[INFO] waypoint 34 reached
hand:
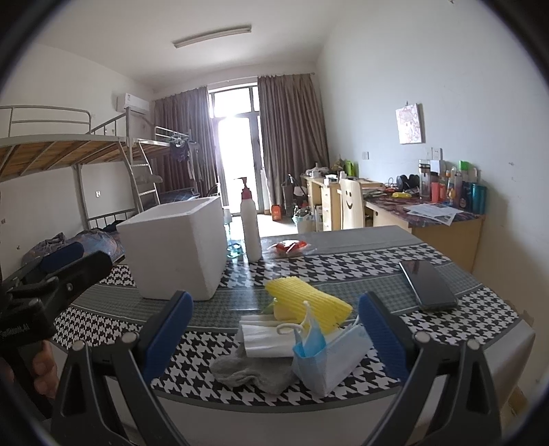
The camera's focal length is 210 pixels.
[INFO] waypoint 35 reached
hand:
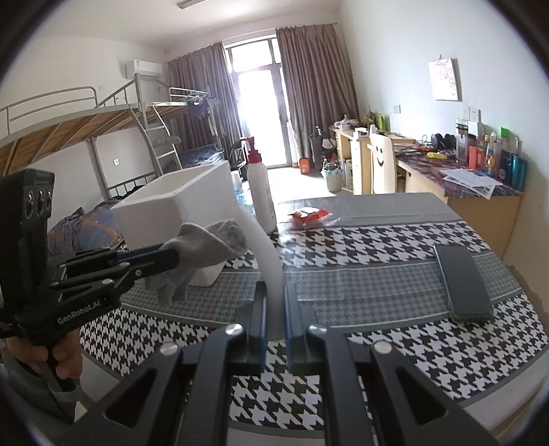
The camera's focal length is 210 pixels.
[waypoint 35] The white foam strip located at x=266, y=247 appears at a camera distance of 0.12 m.
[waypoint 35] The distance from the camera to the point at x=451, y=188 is 0.51 m.
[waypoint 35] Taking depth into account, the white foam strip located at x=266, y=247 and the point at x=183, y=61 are 4.55 m apart.
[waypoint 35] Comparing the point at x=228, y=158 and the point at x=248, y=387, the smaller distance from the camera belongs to the point at x=248, y=387.
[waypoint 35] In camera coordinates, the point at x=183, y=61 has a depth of 2.93 m.
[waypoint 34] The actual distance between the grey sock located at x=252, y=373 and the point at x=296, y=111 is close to 4.03 m.
